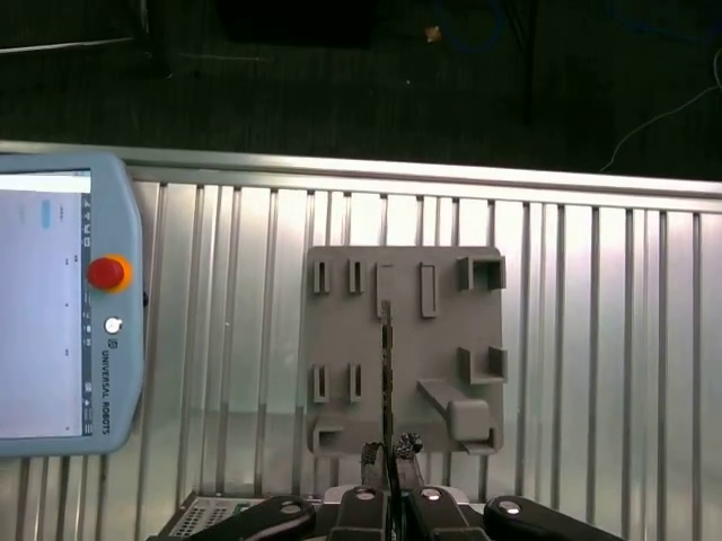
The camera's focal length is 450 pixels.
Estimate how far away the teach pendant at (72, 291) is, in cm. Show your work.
Actual size ≈ 29.1 cm
Endpoints: (72, 153), (72, 453)
Apparent size = 453 − 153 = 300 px
Depth = focal length × actual size / apparent size = 450 × 29.1 / 300 = 43.6 cm
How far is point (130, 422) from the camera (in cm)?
42.7
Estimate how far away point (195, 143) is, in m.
1.291
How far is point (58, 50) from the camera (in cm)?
121.9
